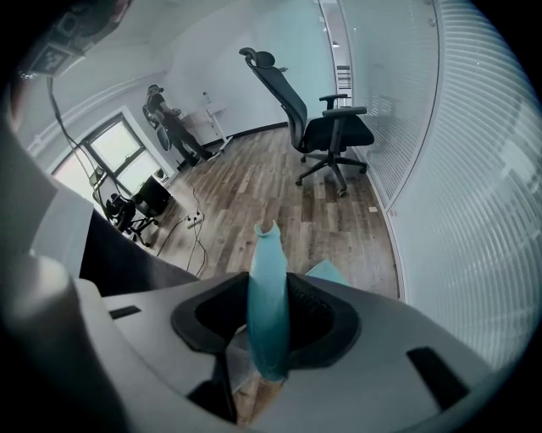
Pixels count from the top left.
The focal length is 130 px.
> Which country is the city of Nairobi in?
Kenya
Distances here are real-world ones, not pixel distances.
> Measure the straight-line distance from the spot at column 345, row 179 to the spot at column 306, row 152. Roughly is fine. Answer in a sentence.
A straight line from the spot at column 345, row 179 to the spot at column 306, row 152 would be 18 in long.
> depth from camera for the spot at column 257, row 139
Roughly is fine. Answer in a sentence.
Relative to the camera, the spot at column 257, row 139 sits at a depth of 90 in.
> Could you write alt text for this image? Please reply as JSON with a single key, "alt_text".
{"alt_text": "Fisheye view of a gripper holding a teal object in an office with a black swivel chair and a person near a window"}
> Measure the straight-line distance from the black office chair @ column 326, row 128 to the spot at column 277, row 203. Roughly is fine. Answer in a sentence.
The spot at column 277, row 203 lies at a distance from the black office chair @ column 326, row 128 of about 29 in.
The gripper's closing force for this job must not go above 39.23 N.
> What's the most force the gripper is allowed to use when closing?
The gripper may use at most 39.23 N.
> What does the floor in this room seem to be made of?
It seems to be made of wood or wood-look planks.
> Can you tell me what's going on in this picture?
A gripper holds a slim teal object in a bright office room with a black swivel chair, a wood-look floor and a person standing in the background.
